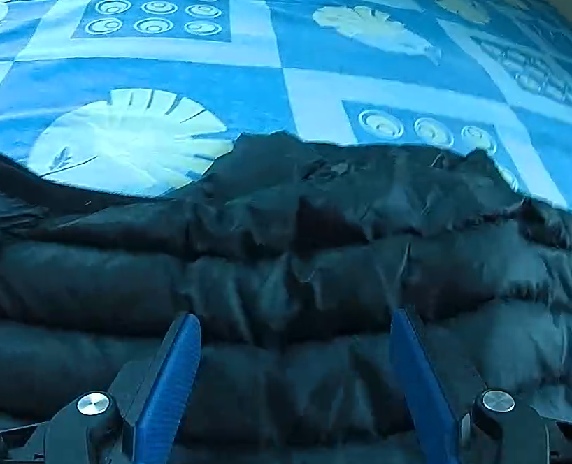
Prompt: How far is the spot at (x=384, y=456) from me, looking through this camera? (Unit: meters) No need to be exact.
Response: about 0.15 m

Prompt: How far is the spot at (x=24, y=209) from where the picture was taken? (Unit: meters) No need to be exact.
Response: about 0.19 m

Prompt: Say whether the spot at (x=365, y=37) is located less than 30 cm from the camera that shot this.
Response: nope

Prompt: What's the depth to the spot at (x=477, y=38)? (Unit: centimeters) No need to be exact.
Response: about 52 cm

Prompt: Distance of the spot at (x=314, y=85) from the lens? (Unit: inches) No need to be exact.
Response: about 14 in

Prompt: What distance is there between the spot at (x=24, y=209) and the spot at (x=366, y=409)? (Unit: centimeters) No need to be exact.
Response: about 18 cm

